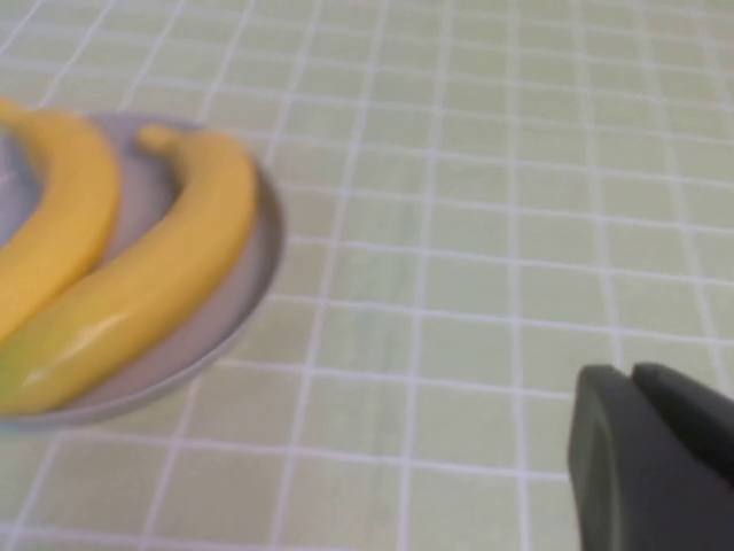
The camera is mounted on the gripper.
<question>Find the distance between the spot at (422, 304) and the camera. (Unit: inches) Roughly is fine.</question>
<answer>14 inches</answer>
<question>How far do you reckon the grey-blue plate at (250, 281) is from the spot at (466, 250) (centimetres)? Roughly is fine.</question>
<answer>12 centimetres</answer>
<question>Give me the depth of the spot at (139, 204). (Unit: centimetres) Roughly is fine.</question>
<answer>38 centimetres</answer>
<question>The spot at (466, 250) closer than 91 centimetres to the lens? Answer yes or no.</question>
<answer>yes</answer>
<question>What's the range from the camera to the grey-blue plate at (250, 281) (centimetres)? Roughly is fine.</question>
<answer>36 centimetres</answer>
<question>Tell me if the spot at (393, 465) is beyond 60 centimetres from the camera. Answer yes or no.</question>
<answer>no</answer>
